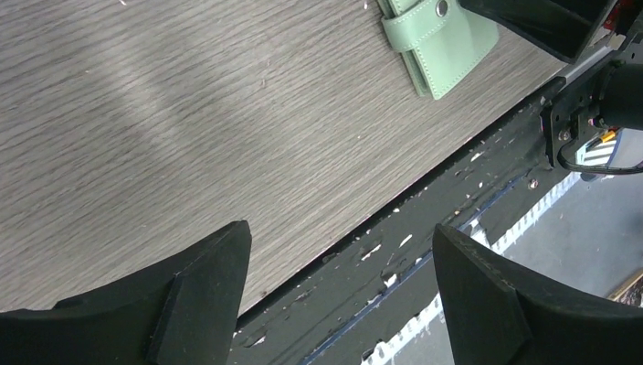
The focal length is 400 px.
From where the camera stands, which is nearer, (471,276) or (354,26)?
(471,276)

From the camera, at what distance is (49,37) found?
162 millimetres

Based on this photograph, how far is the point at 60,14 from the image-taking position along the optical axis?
0.532 feet

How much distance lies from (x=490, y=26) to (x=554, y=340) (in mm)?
258

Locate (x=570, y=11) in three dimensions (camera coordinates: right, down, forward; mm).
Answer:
(135, -93, 204)

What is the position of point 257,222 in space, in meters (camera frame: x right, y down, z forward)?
(-0.037, 0.023, 0.233)

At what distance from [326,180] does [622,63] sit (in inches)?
13.30

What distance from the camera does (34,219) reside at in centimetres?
17.7

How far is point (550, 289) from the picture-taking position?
0.080 metres

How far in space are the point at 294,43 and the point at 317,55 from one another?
15mm

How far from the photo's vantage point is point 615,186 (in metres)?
0.476

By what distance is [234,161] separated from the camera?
0.707 feet

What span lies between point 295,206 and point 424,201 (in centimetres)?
11.2

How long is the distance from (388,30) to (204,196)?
141mm

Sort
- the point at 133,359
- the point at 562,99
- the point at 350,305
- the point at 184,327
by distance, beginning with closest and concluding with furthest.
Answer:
the point at 133,359 → the point at 184,327 → the point at 350,305 → the point at 562,99

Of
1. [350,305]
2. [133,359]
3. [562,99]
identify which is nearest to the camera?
[133,359]

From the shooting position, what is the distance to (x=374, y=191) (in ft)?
0.895

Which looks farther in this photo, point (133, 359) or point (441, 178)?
point (441, 178)

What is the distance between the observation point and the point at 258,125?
216 mm

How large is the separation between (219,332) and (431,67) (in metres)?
0.200

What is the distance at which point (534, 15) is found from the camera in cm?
21.7

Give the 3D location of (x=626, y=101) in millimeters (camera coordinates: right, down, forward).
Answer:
(288, -76, 351)

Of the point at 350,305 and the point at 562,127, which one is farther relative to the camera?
the point at 562,127
